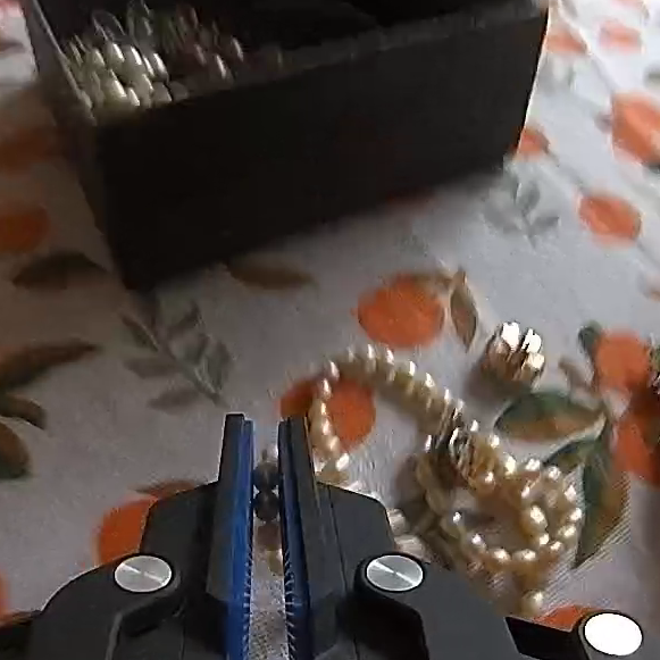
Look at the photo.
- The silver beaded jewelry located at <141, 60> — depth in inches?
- 8.3 inches
